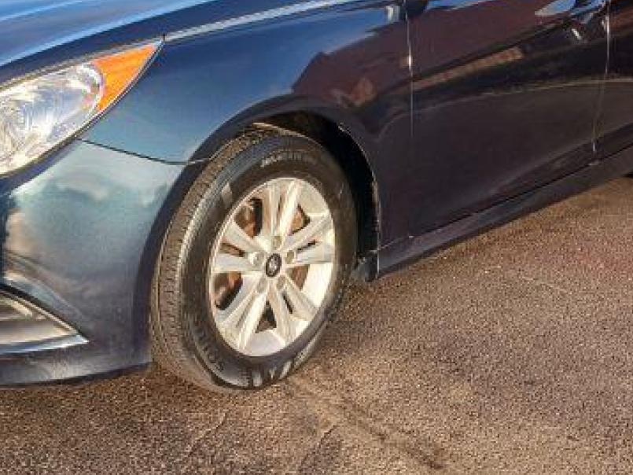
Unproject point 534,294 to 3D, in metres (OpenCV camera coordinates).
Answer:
(0.79, 0.20, 3.44)

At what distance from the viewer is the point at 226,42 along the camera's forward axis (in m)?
2.36

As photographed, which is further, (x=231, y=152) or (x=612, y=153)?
(x=612, y=153)

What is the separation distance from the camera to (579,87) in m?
3.59

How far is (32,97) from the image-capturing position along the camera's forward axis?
211 centimetres

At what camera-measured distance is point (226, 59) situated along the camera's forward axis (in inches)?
92.2

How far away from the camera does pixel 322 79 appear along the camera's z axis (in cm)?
256

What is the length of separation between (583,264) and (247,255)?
174 cm

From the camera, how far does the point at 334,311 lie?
284 centimetres

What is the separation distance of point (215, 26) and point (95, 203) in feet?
1.97

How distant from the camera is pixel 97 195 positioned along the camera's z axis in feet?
6.91

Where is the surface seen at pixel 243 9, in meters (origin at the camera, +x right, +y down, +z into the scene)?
(-0.20, -0.62, 2.45)

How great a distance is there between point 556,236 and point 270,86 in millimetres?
2070

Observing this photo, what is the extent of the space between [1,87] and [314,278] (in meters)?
1.10

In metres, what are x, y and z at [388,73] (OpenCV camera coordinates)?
(0.21, -0.49, 2.74)

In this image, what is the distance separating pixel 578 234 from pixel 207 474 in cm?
239

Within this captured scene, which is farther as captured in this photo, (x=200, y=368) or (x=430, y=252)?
(x=430, y=252)

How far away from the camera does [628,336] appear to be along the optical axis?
3111mm

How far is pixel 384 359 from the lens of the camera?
9.52ft

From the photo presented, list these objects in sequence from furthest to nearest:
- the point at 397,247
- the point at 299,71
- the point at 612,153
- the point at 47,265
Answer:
1. the point at 612,153
2. the point at 397,247
3. the point at 299,71
4. the point at 47,265

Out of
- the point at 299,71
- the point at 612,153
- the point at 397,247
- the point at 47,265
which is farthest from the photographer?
the point at 612,153

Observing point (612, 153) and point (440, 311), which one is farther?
point (612, 153)

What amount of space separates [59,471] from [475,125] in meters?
1.73
